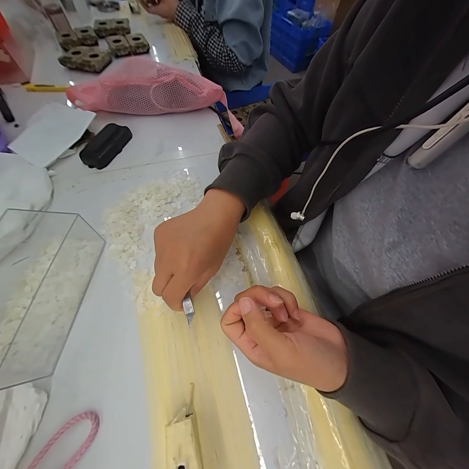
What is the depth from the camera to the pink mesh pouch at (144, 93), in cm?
42.6
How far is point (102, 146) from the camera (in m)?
0.372
